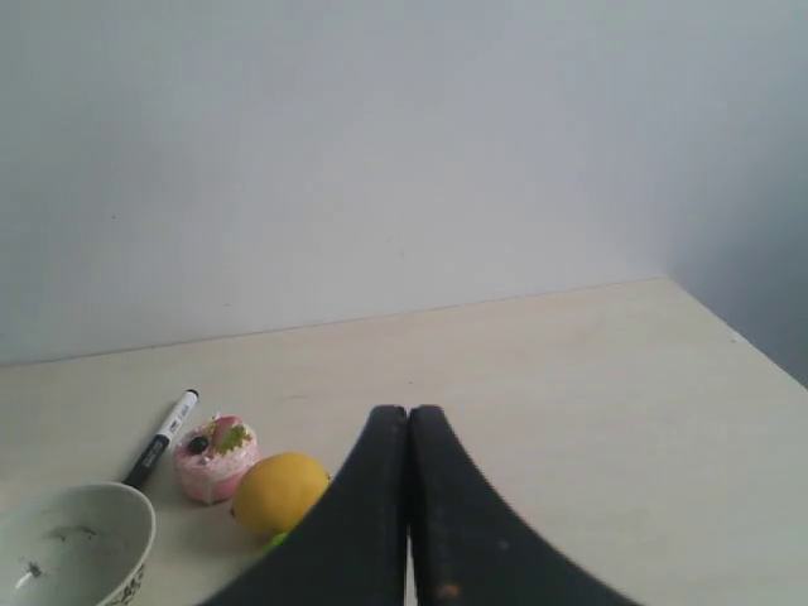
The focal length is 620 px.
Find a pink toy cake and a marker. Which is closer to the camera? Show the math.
Pink toy cake: pixel (216, 458), depth ~ 49.0 cm
Marker: pixel (163, 437), depth ~ 56.0 cm
Compare the depths: 49.0 < 56.0
Closer: pink toy cake
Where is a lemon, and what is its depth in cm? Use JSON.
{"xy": [280, 494], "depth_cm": 43.7}
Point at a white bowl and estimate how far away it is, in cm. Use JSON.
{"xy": [70, 543], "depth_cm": 45.1}
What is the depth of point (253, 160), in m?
0.64
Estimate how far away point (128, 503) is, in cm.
44.4
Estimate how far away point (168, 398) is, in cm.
63.5
